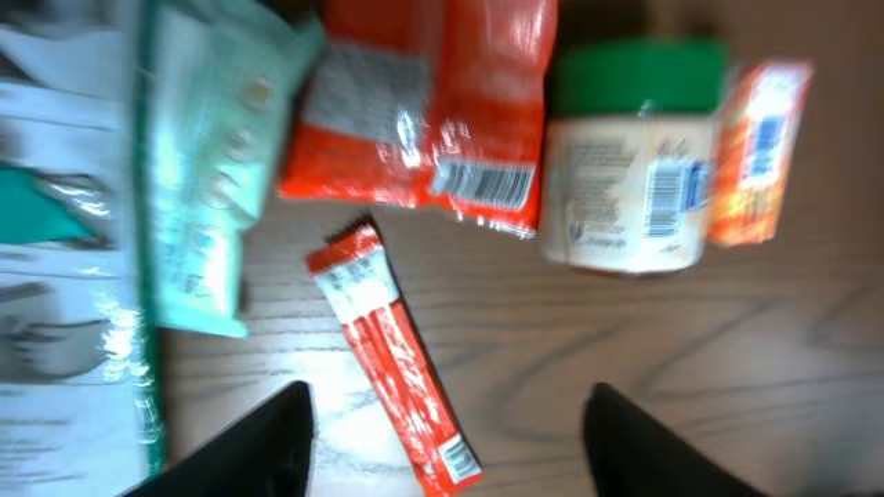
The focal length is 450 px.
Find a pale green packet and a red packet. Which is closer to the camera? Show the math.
Pale green packet: pixel (235, 57), depth ≈ 14.7 cm
Red packet: pixel (351, 271), depth ≈ 19.3 cm
Comparison: 14.7 < 19.3
Closer: pale green packet
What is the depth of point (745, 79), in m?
0.181
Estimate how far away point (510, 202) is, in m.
0.190
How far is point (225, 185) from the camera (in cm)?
15.7
